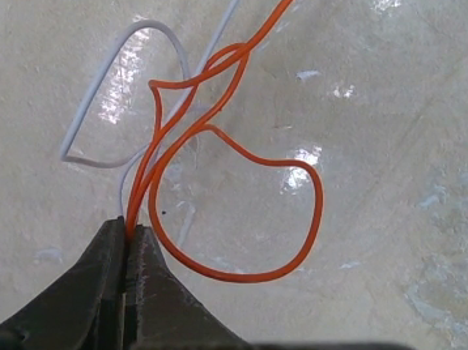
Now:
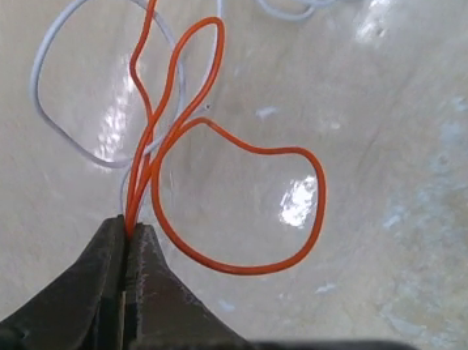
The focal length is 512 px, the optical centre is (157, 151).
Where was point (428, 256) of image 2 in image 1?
[462, 240]
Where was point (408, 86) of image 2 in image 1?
[467, 57]
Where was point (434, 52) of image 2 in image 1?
out of view
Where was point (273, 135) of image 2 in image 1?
[313, 99]
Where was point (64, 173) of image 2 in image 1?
[83, 124]
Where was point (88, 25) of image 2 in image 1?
out of view
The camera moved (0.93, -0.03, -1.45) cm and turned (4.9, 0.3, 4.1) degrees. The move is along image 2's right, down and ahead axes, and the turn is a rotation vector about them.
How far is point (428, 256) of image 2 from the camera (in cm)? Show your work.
Match in image 1: (462, 240)
Lens distortion: small
Corrected for the turn = (462, 240) rotated by (-4.9, -0.3, -4.1) degrees = (471, 263)
Shift in x = 471 − 428 = 43 px
Pixels from centre = 471 − 157 = 314 px
Depth = (focal length × move right − pixels from centre × move ahead) / shift = (512 × 0.93 − 314 × (-1.45)) / 43 = (476.16 − (-455.3)) / 43 = 931.46 / 43 = 21.7 cm
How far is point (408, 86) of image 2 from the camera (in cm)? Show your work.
Match in image 1: (467, 57)
Lens distortion: small
Corrected for the turn = (467, 57) rotated by (-4.9, -0.3, -4.1) degrees = (453, 81)
Shift in x = 453 − 408 = 45 px
Pixels from centre = 453 − 157 = 296 px
Depth = (focal length × move right − pixels from centre × move ahead) / shift = (512 × 0.93 − 296 × (-1.45)) / 45 = (476.16 − (-429.2)) / 45 = 905.36 / 45 = 20.1 cm
